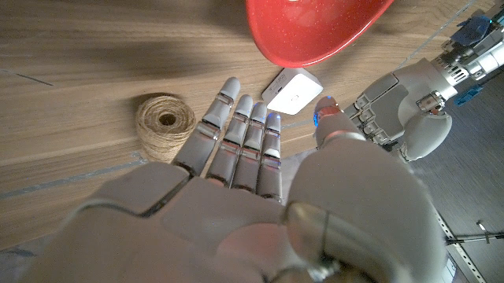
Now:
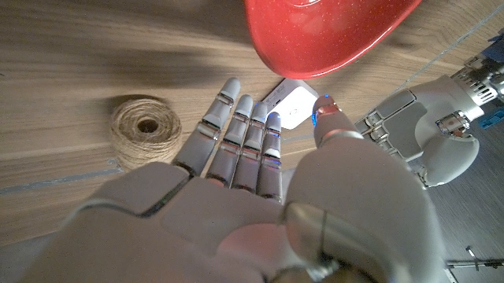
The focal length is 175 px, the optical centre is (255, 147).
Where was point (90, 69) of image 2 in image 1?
[118, 74]
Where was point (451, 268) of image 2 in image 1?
[461, 242]
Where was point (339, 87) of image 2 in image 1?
[337, 71]
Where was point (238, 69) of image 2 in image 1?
[241, 63]
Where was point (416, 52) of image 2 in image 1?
[414, 29]
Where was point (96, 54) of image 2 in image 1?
[123, 61]
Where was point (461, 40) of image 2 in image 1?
[460, 13]
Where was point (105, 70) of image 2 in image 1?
[130, 73]
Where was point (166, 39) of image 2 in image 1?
[179, 42]
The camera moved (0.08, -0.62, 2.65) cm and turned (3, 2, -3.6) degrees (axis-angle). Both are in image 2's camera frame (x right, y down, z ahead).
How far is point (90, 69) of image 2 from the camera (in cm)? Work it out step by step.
In image 1: (118, 74)
Lens distortion: small, but non-square pixels can throw off triangulation
Depth by eye ≈ 15.3 cm
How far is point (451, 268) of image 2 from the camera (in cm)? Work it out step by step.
In image 1: (461, 242)
Lens distortion: small, but non-square pixels can throw off triangulation
Depth by eye ≈ 135.9 cm
